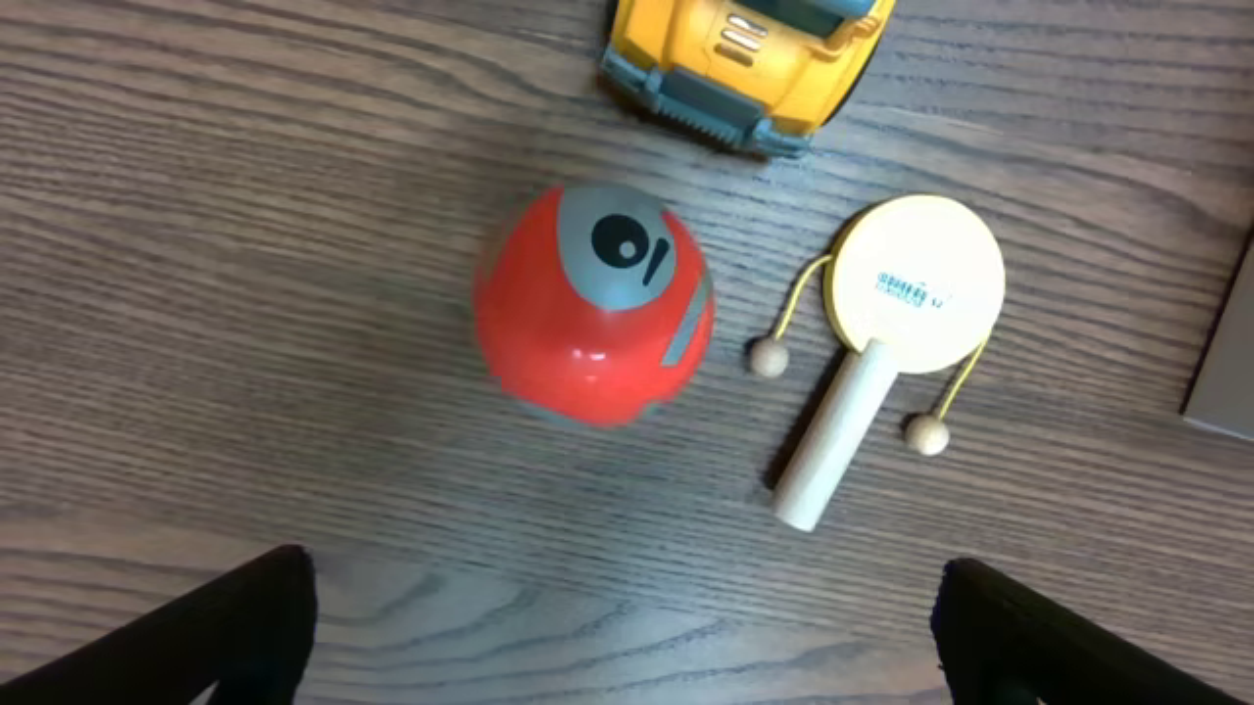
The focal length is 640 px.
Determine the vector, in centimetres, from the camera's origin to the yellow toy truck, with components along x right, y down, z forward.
[2.5, -6.2, 13.6]
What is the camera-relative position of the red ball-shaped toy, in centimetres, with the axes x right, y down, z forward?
[-0.7, -1.3, 12.8]
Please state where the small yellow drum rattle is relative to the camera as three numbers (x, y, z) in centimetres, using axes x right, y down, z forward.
[8.0, -2.3, 17.8]
